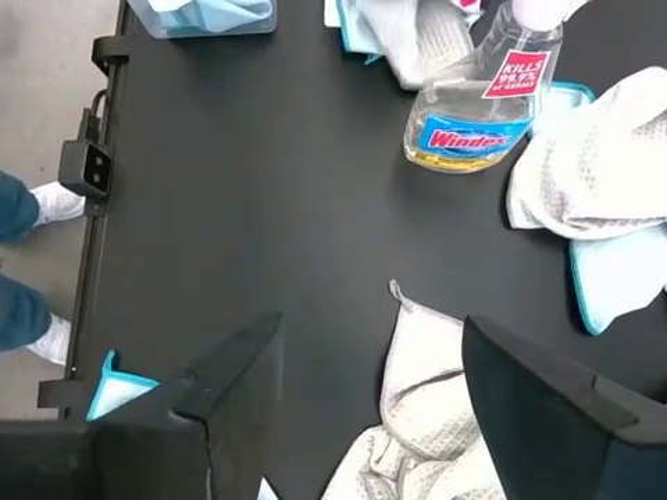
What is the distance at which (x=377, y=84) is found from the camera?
50.6 centimetres

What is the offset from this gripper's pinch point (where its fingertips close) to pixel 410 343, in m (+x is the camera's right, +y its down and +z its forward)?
(0.063, 0.071, 0.323)

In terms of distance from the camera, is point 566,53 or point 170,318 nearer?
point 170,318

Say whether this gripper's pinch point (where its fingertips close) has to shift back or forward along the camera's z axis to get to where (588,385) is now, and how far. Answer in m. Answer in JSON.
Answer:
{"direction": "back", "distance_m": 0.039}

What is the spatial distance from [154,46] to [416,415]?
48.7cm

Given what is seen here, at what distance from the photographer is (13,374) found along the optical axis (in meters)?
1.25

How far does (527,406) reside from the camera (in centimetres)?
7.7

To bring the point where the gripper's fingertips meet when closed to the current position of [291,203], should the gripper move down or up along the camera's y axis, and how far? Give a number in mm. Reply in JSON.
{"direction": "up", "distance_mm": 68}

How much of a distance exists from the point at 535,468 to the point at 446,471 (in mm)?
326

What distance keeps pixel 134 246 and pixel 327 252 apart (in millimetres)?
200

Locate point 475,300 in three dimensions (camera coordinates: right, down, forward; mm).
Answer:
(145, 52, 456)

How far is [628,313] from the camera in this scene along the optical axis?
45.5 centimetres

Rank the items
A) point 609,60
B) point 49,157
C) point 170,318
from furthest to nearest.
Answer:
point 49,157 → point 609,60 → point 170,318

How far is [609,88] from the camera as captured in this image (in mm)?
508

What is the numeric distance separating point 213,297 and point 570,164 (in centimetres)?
37.9

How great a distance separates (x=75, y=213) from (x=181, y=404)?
1.44 meters

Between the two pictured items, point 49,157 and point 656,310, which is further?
point 49,157

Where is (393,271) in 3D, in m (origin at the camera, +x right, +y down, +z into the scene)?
(0.062, 0.022, 0.461)

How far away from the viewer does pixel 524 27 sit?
0.28 metres

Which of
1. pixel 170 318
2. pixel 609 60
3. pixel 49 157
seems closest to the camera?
pixel 170 318

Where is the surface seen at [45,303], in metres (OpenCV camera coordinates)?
(-0.762, 0.141, 1.179)

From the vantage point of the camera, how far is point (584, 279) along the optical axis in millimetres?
443

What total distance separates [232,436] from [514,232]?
45.7 centimetres

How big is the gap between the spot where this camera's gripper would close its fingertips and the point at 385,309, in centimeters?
34.9

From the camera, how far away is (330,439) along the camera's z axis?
0.43 meters

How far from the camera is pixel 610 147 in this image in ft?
1.45
